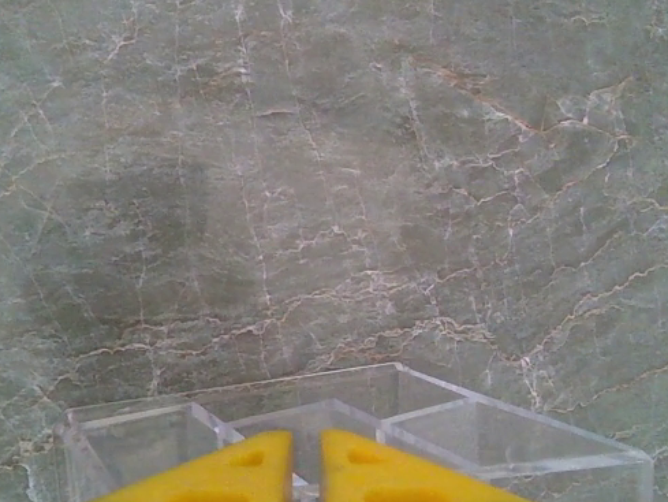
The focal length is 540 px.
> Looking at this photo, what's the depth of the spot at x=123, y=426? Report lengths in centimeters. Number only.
13.4
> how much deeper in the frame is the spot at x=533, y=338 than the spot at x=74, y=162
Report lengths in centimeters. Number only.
4.9
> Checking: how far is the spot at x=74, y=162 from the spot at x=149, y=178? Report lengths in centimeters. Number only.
1.8
